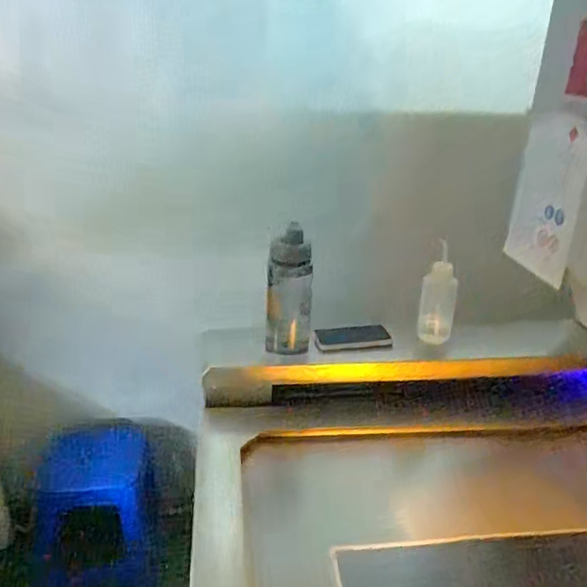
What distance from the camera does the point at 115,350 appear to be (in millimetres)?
1949

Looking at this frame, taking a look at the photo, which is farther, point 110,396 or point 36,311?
point 110,396

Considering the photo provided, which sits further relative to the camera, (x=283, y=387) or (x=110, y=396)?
(x=110, y=396)

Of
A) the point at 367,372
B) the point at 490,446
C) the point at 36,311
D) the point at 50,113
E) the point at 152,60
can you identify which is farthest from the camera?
the point at 36,311

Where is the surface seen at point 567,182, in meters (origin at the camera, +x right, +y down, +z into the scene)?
(0.496, -0.200, 0.982)

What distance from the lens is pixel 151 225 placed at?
5.140 ft

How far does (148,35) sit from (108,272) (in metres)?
1.007

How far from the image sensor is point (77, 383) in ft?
6.433

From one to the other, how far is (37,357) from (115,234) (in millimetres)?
607

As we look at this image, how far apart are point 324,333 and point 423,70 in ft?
2.095

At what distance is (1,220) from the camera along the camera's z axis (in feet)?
5.292

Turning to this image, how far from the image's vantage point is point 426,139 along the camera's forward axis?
1497 mm

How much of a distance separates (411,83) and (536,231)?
496 millimetres

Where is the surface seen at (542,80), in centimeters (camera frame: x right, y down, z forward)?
(55.4, -47.5, 120.9)

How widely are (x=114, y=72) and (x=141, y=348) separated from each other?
1.099 metres

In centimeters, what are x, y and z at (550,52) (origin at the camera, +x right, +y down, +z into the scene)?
(53.1, -49.8, 112.2)

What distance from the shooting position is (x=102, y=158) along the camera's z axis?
4.429 ft

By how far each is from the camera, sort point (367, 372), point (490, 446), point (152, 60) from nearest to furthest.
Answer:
1. point (152, 60)
2. point (367, 372)
3. point (490, 446)

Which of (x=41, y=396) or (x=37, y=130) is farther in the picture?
(x=41, y=396)

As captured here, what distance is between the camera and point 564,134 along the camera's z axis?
966mm

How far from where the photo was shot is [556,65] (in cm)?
116.1

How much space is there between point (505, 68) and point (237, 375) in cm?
90.8

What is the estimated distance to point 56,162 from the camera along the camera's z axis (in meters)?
1.448
